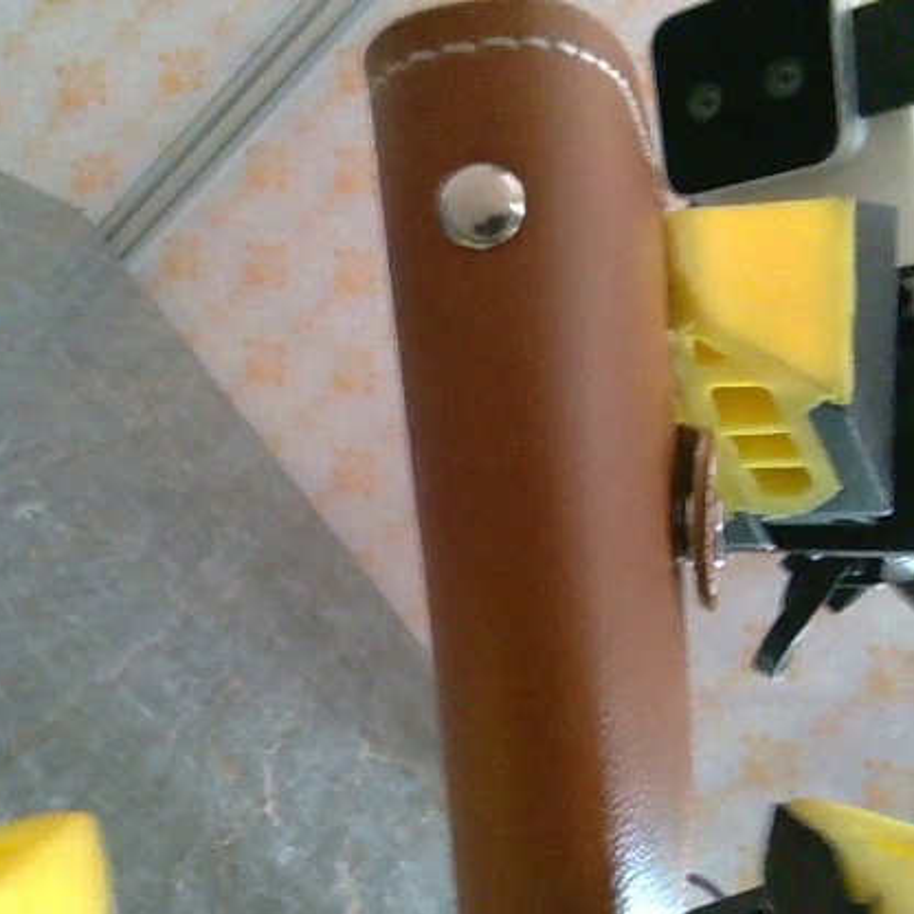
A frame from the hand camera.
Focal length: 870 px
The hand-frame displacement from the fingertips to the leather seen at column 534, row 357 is 9mm to the right, 50mm up and 15mm forward.
